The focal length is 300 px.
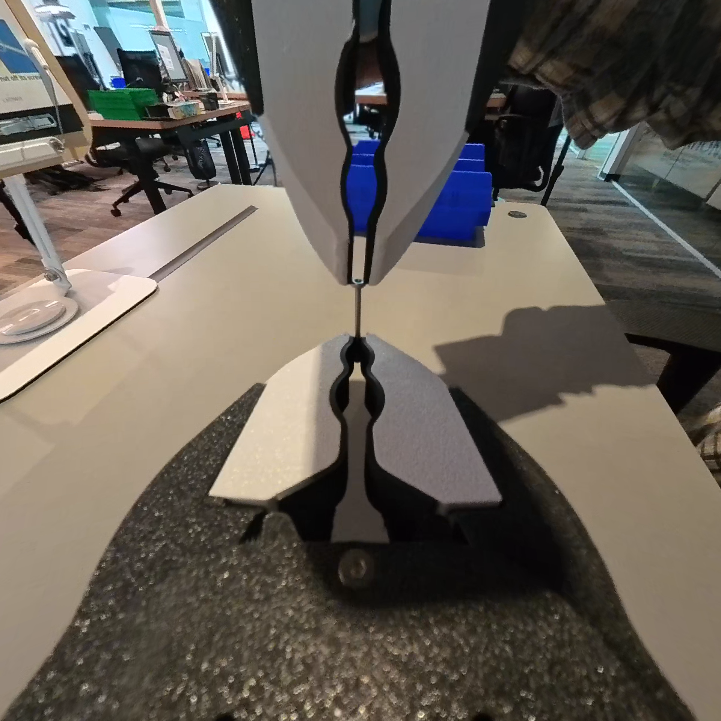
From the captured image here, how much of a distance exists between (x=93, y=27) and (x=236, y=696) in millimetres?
6669

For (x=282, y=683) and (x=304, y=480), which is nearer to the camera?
(x=282, y=683)

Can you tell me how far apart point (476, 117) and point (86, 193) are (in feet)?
14.618

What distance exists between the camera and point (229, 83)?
2.839 meters

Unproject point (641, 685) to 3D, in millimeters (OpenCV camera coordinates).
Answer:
(39, 45, 42)

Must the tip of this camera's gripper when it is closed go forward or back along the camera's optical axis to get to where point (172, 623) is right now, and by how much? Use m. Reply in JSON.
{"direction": "back", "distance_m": 0.101}

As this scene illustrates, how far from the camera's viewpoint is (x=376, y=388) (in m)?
0.097

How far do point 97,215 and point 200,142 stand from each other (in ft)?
3.749

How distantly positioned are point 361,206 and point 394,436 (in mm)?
505

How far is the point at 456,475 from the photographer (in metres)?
0.069

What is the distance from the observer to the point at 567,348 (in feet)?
1.036

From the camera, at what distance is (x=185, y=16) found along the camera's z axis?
4829 mm

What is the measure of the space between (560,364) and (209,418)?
0.331 metres

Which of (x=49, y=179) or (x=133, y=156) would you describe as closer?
(x=133, y=156)

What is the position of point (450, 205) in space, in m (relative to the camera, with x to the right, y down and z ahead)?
(0.139, -0.240, 0.470)

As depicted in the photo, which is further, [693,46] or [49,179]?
[49,179]

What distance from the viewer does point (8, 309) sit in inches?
14.27

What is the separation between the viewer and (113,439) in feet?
0.792

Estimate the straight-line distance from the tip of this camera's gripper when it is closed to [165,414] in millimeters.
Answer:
209

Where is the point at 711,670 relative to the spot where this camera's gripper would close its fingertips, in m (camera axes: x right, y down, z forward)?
(0.173, 0.161, 0.004)

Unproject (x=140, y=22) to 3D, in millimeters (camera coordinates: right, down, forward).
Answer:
(-3333, -5126, 4585)

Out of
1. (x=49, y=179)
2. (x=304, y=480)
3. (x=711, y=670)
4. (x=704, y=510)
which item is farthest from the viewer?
(x=49, y=179)

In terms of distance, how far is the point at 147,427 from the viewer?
25.0cm

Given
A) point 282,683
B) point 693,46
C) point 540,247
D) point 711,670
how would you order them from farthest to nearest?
1. point 540,247
2. point 693,46
3. point 711,670
4. point 282,683

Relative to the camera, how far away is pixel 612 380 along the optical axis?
283 millimetres

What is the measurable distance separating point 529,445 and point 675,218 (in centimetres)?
349.6

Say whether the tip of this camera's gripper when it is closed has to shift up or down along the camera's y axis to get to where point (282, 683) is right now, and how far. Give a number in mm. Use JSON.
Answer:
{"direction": "down", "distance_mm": 51}
